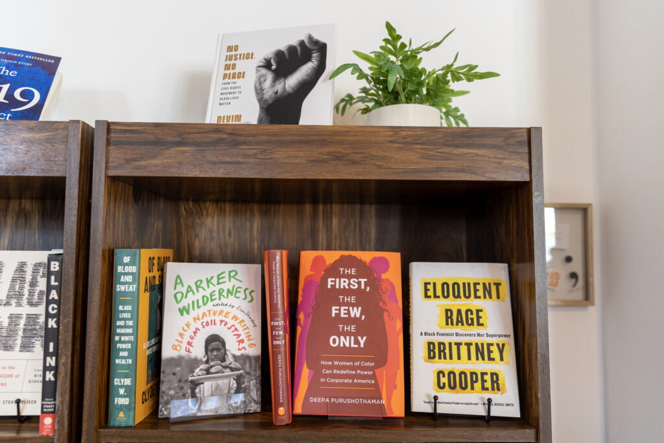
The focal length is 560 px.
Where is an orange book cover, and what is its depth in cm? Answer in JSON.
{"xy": [279, 333], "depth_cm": 77.1}
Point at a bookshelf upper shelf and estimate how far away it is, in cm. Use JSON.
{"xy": [320, 151], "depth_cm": 74.9}
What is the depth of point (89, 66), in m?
1.00
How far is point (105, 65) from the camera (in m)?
1.00
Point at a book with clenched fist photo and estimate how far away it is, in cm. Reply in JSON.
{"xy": [273, 76], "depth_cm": 89.7}
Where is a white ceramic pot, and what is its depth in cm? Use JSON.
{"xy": [405, 115], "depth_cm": 82.5}
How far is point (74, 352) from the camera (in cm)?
73.3
